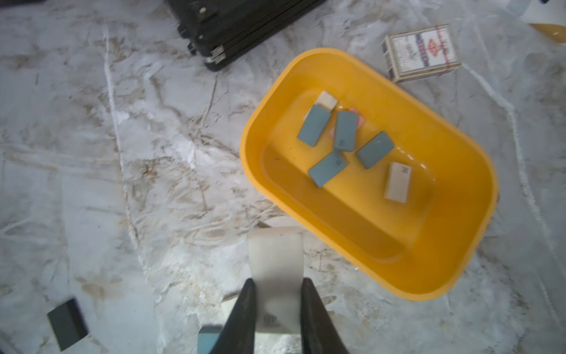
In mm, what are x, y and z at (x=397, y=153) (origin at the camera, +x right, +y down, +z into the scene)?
(154, -27, 257)

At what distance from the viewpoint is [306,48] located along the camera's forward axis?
0.914 feet

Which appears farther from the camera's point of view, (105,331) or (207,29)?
(105,331)

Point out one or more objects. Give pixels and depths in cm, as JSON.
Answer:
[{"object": "desk", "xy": [122, 183], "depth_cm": 25.6}, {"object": "white eraser", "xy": [274, 260], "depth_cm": 8.6}, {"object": "yellow box", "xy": [367, 226], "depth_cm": 24.7}]

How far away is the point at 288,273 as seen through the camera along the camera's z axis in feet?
0.281

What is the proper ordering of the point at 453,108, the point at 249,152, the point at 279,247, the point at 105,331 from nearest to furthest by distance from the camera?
the point at 279,247 → the point at 249,152 → the point at 105,331 → the point at 453,108

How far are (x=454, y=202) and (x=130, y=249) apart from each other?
38.9cm

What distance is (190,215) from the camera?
0.252 meters

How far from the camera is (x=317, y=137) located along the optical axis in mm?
243

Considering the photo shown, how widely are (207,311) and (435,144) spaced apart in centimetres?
32.0

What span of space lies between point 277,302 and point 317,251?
17.2 centimetres

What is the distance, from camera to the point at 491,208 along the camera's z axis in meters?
0.190

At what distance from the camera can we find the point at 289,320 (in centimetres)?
8.8

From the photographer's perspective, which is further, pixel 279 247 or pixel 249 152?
pixel 249 152

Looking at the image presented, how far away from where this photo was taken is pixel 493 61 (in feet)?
0.913

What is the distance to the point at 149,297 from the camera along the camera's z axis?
24.1 cm

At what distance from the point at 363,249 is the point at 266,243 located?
19.9 centimetres

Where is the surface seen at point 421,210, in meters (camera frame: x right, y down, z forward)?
(0.179, 0.040, 0.249)
